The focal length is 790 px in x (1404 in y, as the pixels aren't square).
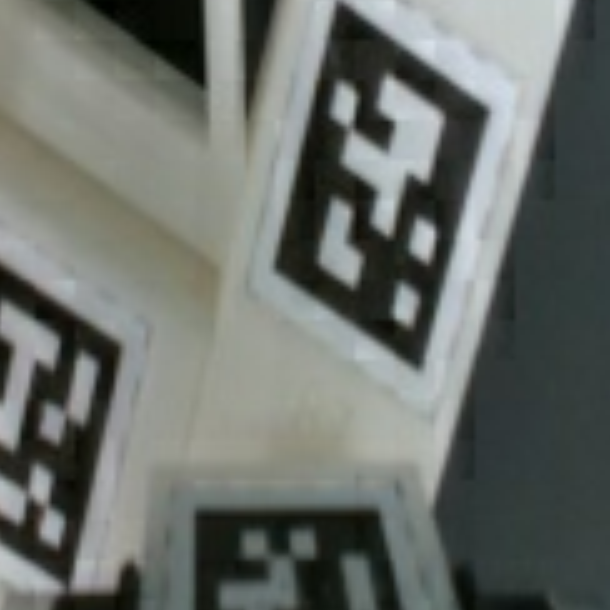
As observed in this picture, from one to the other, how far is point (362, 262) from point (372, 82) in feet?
0.042

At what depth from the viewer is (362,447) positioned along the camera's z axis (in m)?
0.103

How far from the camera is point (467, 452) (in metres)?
0.212

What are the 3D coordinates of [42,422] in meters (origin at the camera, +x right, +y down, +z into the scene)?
(-0.034, 0.009, 0.101)

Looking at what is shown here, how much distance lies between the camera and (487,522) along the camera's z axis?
0.215m

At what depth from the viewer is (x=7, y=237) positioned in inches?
3.82

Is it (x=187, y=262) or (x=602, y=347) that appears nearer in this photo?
(x=187, y=262)

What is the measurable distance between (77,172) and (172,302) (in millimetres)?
17

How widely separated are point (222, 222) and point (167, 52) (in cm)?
8.9

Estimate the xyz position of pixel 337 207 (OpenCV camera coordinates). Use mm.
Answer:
(4, -7, 98)

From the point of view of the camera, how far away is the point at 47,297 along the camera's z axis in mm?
98

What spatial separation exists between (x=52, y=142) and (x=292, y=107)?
0.033m

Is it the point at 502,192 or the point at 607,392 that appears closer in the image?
the point at 502,192

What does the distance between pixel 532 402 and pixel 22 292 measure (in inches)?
5.79

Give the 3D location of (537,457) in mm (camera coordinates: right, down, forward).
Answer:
(60, 22, 213)

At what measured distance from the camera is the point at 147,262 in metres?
0.101

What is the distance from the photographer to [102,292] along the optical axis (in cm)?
9.9

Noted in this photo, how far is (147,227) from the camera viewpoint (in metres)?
0.104

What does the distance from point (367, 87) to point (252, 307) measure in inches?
0.83

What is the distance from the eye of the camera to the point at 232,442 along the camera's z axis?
103 mm
